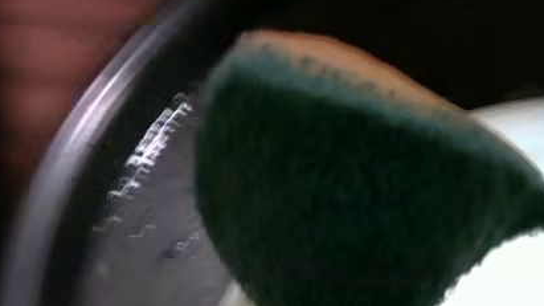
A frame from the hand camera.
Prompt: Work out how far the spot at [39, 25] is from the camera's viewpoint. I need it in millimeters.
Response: Roughly 132 mm.

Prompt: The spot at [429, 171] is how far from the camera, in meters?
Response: Roughly 0.062 m.

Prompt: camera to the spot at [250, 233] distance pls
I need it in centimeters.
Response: Roughly 6.8 cm.

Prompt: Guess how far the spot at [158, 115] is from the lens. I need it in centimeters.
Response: Roughly 12.4 cm.

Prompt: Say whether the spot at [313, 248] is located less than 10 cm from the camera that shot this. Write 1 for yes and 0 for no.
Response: 1

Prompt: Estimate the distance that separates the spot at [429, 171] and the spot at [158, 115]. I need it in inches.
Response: Roughly 3.3 in.

